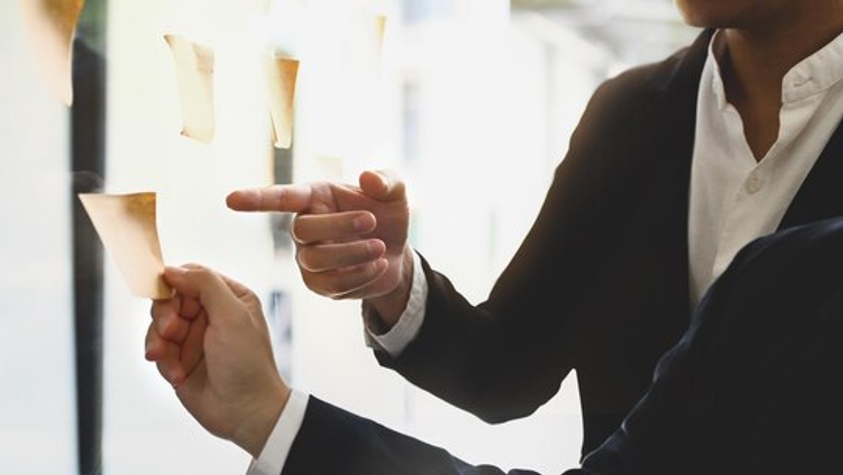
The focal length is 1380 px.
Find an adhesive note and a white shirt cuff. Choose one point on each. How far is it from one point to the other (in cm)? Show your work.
Adhesive note: pixel (195, 86), depth ≈ 107.7 cm
White shirt cuff: pixel (272, 458), depth ≈ 89.6 cm
Difference in the image plane ≈ 28.2 cm
Depth difference = 107.7 − 89.6 = 18.1 cm
Total distance = √(difference in the image plane² + depth difference²) = √(28.2² + 18.1²) = 33.5 cm
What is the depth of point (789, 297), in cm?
82.8
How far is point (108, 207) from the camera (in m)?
0.940
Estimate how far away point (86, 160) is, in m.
1.166
